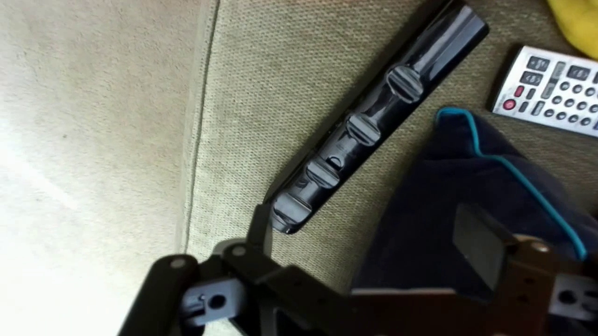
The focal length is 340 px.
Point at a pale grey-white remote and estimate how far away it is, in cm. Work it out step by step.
Position in the image: (551, 91)
Edges: (543, 125), (560, 53)
Apparent size = √((560 − 543)² + (125 − 53)²) = 74 px
Real size ≈ 5.2 cm
Distance = focal length × real size / apparent size = 340 × 5.2 / 74 = 23.9 cm
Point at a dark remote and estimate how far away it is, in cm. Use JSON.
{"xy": [376, 114], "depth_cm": 26.0}
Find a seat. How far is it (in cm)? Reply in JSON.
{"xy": [280, 69], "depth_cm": 27.6}
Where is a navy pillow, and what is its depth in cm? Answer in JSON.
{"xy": [421, 224], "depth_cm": 23.3}
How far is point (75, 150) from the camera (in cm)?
89.2
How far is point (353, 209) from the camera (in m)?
0.323
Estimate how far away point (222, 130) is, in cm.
31.0
